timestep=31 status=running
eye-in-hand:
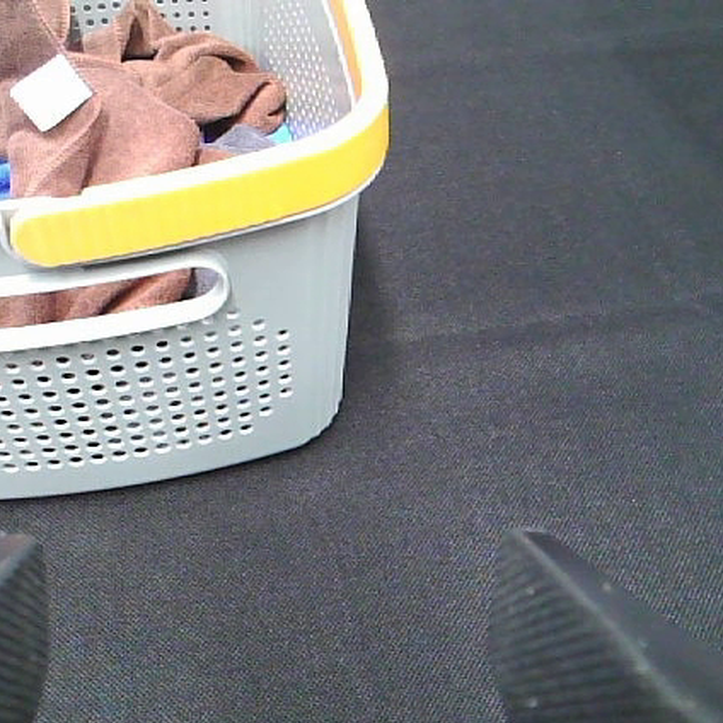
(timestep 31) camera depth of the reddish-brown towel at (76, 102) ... 45.0 centimetres.
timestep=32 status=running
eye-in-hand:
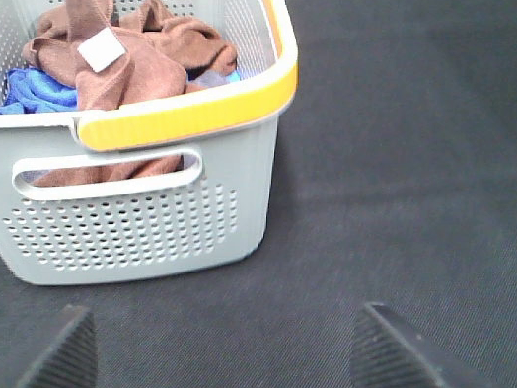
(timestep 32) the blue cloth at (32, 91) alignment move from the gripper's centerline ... Left by 18.1 centimetres / up by 1.2 centimetres.
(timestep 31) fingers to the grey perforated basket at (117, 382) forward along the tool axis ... 23.3 centimetres.
